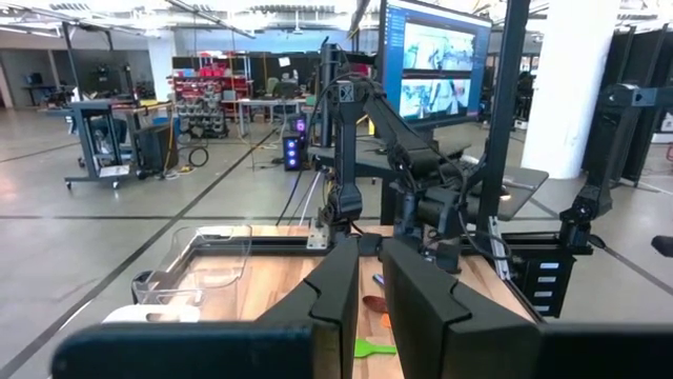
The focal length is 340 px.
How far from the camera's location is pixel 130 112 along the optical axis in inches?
125.14

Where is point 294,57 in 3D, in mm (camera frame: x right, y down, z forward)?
(-514, -1558, 3918)

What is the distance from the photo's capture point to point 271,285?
0.617 meters

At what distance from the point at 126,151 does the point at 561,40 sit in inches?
165.06

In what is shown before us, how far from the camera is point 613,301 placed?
1775mm

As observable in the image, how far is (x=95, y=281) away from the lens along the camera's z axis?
6.251 feet

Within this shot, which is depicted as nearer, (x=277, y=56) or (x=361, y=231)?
(x=361, y=231)

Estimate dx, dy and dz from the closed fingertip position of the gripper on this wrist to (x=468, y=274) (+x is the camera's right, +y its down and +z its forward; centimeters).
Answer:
(23.5, 13.6, 53.6)

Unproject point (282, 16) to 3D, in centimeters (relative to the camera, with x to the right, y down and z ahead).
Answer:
(-65.4, -201.3, 387.2)

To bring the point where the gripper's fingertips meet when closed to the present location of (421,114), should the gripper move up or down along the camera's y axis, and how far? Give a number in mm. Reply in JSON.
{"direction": "up", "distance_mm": 240}

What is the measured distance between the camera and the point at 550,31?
2.953 m

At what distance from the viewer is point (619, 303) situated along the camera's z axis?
176.6 cm

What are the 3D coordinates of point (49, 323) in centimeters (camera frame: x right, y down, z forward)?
(-139.7, 63.2, 162.5)

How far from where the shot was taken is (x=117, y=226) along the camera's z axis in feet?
8.035

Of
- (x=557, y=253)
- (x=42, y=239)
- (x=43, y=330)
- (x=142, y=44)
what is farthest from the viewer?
(x=142, y=44)

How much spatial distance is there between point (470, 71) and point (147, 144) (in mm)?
3304

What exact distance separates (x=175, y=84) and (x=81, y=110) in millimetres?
1134

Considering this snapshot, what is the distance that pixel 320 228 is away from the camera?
0.790 meters

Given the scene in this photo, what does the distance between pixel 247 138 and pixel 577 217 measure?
4.203 meters

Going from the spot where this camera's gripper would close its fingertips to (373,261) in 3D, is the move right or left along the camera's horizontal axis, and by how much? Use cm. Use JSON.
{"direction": "right", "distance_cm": 5.8}

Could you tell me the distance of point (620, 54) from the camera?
9.932 ft

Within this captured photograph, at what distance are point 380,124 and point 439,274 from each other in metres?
0.558

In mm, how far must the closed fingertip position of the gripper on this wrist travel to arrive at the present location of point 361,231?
654

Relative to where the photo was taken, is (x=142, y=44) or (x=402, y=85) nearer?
(x=402, y=85)

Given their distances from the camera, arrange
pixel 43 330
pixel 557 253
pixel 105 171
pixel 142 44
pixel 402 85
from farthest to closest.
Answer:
pixel 142 44 → pixel 105 171 → pixel 43 330 → pixel 402 85 → pixel 557 253

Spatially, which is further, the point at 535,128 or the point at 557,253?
the point at 535,128

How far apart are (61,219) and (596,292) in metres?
3.582
